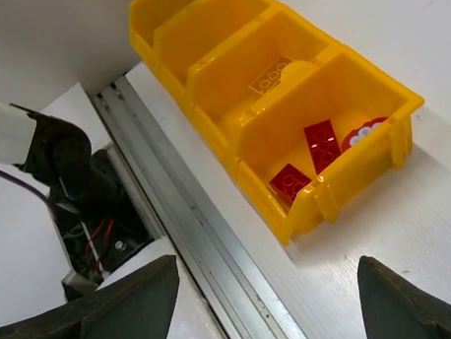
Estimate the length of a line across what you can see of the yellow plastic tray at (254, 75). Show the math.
Real span ≈ 18.2 cm
Edges: (202, 134), (330, 37)
Span in the image = sqrt((330 - 202)^2 + (134 - 37)^2) = 161 px
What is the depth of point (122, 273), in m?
0.450
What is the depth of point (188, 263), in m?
0.444
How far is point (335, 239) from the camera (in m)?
0.390
